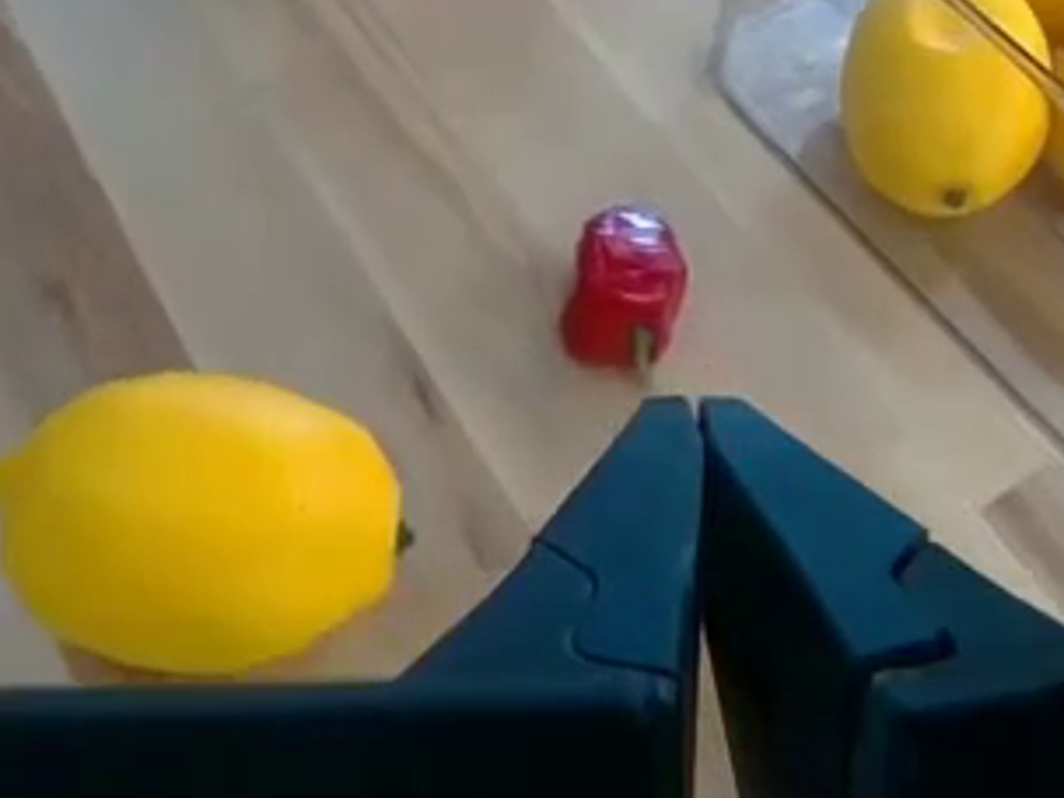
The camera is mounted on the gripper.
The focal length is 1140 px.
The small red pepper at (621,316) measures 2.4 cm across.
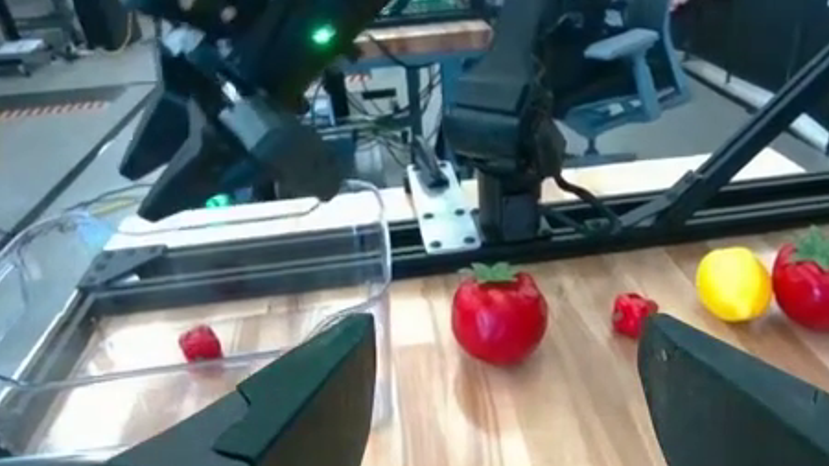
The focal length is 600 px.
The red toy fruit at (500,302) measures 6.3 cm across.
